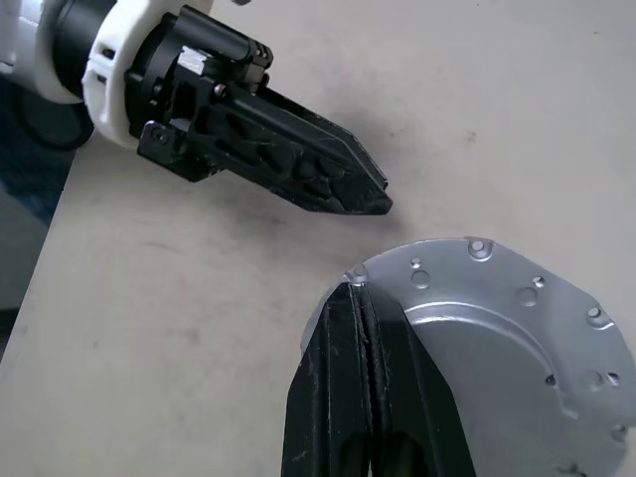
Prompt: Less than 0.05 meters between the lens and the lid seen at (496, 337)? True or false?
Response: False.

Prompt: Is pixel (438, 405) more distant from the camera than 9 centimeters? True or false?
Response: False.

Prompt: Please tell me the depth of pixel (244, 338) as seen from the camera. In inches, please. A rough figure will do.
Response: About 7 inches.

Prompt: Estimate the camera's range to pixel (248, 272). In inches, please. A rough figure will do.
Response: About 8 inches.

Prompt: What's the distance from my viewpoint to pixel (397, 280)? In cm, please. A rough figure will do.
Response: About 10 centimeters.

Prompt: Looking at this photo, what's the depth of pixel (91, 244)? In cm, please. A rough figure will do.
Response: About 20 centimeters.

